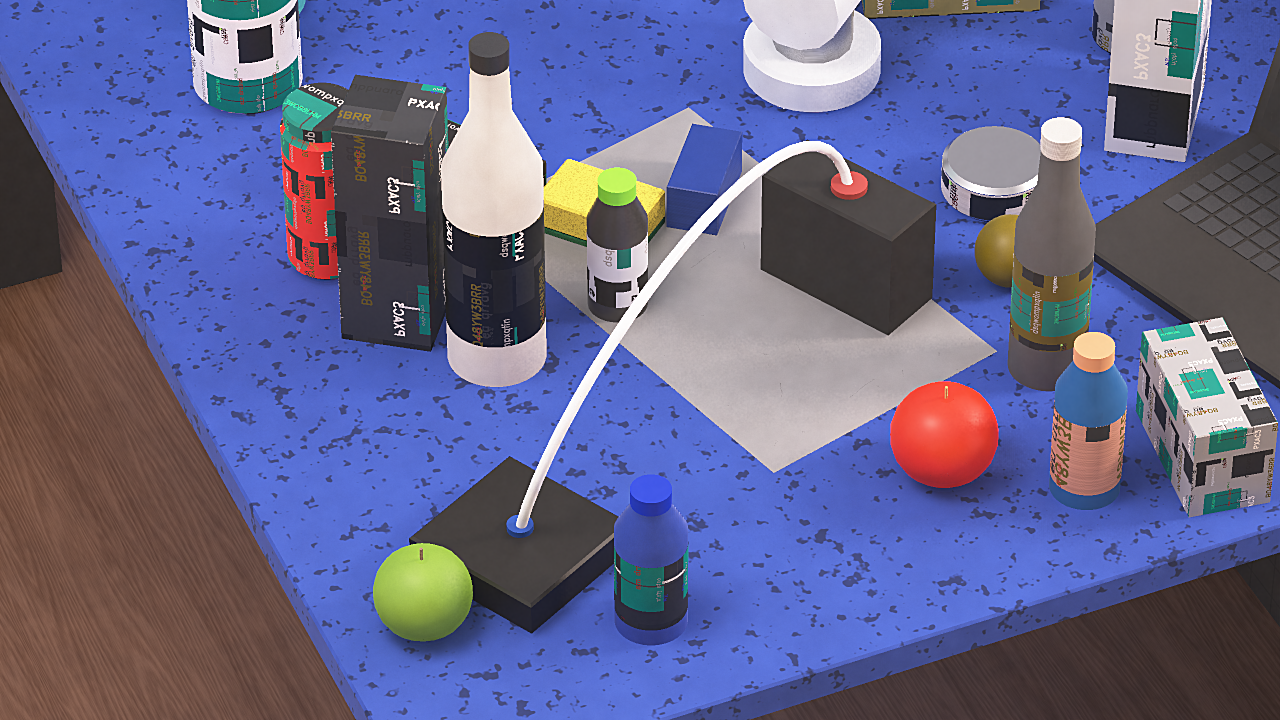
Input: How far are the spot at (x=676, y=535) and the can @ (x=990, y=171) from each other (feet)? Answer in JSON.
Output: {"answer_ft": 1.8}
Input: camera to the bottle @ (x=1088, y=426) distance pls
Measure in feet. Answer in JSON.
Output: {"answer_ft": 12.9}
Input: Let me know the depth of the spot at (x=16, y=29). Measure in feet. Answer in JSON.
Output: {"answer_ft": 14.5}
